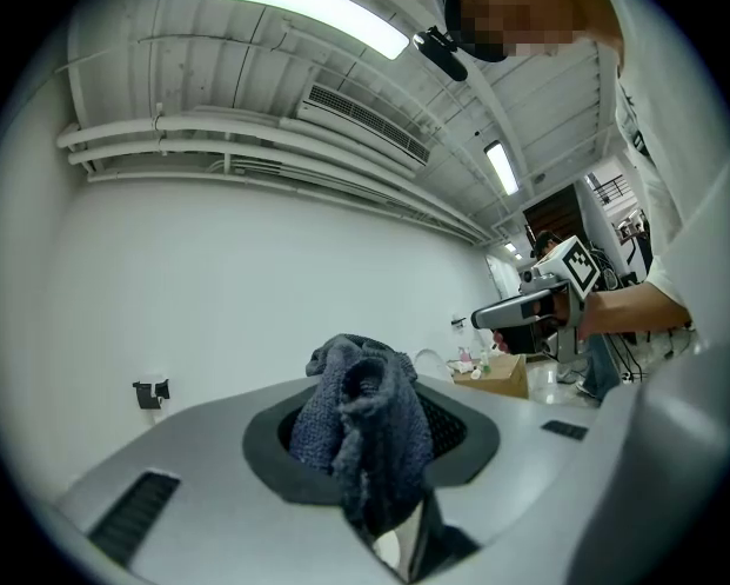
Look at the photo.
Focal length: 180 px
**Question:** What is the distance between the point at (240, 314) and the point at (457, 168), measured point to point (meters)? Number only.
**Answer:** 2.727

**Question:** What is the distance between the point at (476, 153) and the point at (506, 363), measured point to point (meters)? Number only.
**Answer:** 2.290

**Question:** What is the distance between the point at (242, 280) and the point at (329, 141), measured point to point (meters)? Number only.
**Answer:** 1.184

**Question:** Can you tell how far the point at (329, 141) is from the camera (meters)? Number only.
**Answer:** 1.090

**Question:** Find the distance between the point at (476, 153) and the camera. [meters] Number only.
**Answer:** 1.572

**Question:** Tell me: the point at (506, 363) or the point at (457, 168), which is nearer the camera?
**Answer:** point at (506, 363)

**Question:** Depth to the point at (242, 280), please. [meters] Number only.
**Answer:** 1.001

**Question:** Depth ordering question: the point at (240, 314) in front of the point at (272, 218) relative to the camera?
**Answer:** yes

